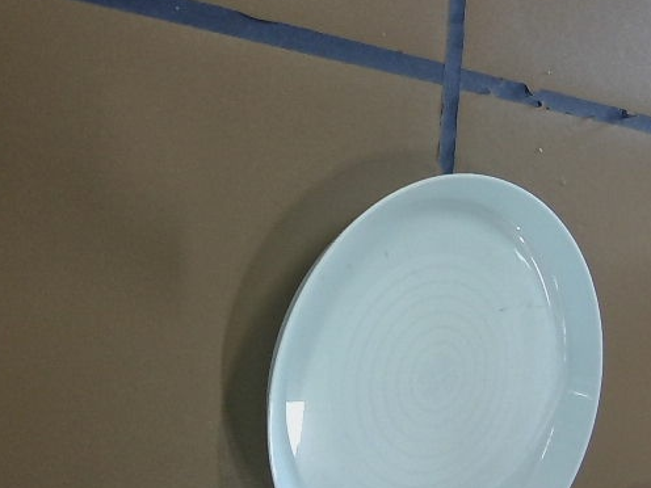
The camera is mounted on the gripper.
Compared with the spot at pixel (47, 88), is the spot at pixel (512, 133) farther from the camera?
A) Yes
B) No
A)
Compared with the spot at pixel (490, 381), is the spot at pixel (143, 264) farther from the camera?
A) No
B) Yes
A)
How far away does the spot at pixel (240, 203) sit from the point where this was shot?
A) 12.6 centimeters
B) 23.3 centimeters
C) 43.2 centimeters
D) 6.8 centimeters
B)
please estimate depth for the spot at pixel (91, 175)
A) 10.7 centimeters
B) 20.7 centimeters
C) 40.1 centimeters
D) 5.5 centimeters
B)
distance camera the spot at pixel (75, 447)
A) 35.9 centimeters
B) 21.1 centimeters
B)
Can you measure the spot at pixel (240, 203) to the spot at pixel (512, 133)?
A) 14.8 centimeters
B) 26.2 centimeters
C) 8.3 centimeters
A)
